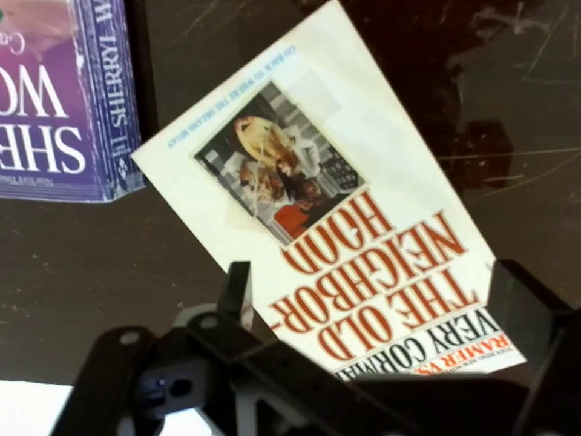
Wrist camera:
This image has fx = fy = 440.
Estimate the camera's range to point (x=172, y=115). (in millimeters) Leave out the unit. 207
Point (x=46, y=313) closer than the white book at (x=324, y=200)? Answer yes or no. No.
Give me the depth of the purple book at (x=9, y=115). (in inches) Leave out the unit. 7.3
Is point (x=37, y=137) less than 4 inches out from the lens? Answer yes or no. No.
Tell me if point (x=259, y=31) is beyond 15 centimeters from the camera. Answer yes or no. Yes.
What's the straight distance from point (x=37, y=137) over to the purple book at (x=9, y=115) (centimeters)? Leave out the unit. 1.4
